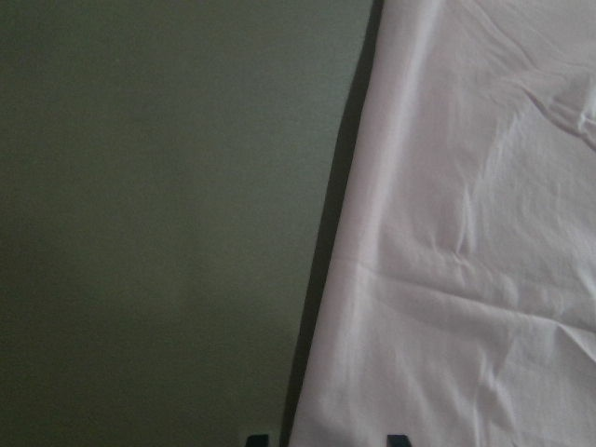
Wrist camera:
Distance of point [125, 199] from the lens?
16.3 cm
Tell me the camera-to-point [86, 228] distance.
15.7 cm
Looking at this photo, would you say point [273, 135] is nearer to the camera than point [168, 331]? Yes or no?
No
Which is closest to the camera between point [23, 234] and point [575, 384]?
Point [23, 234]
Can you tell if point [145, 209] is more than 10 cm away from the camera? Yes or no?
Yes
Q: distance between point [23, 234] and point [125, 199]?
3.5 cm
